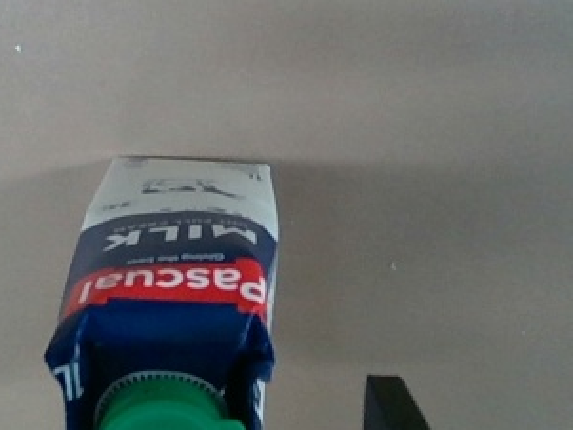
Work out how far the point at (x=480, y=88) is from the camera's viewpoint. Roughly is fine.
0.36 m or so.
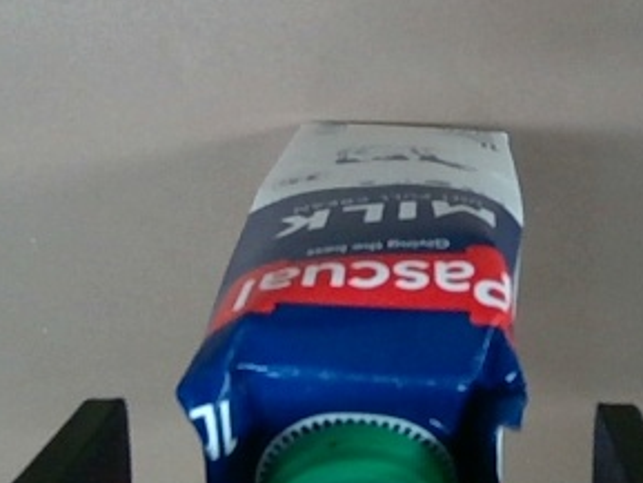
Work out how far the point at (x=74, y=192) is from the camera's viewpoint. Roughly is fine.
0.33 m or so.
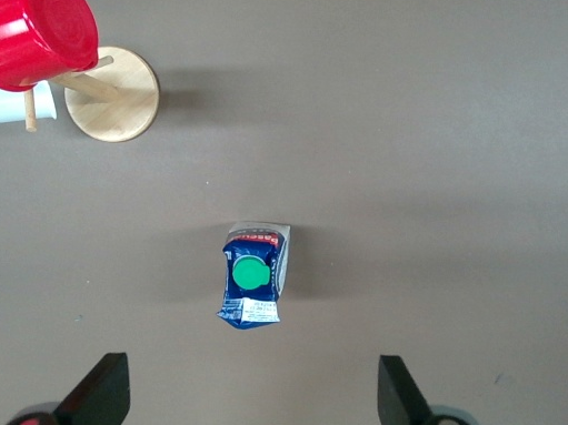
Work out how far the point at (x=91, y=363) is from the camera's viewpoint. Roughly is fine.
0.63 m or so.
